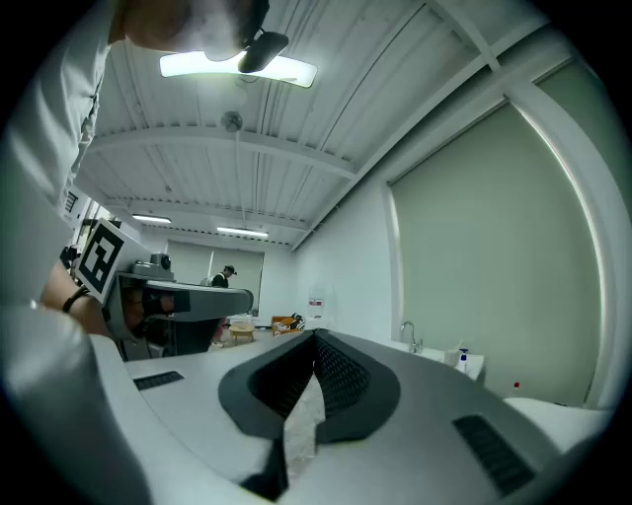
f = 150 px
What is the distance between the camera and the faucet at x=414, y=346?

The depth is 904 mm.

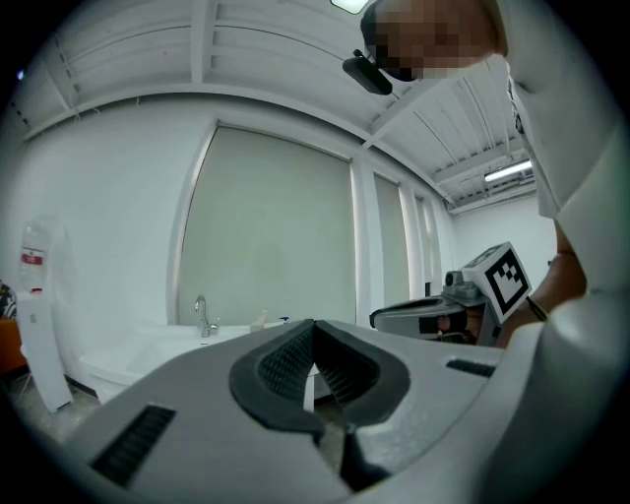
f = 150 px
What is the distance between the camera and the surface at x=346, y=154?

The depth is 1696 mm.

